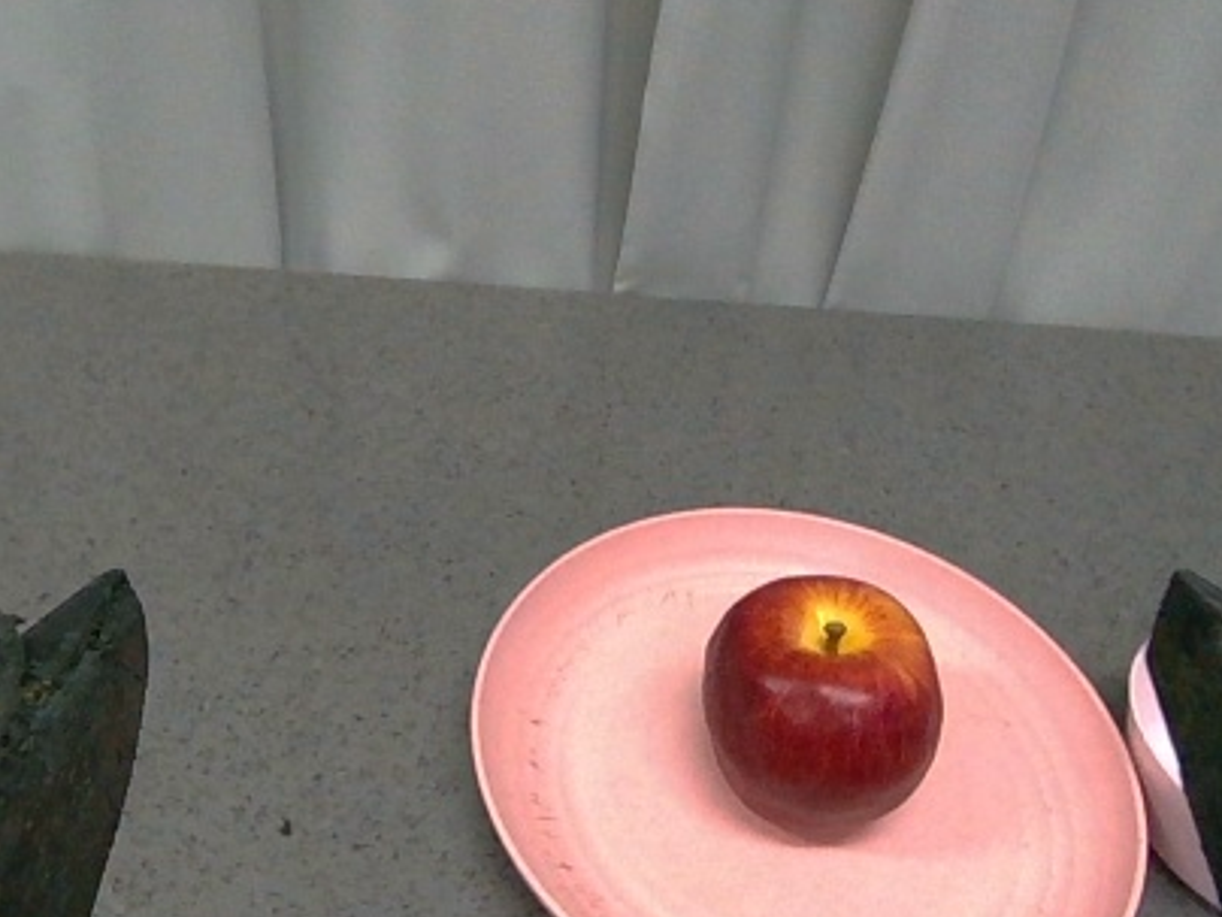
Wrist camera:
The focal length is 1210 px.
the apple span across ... 2.9 inches
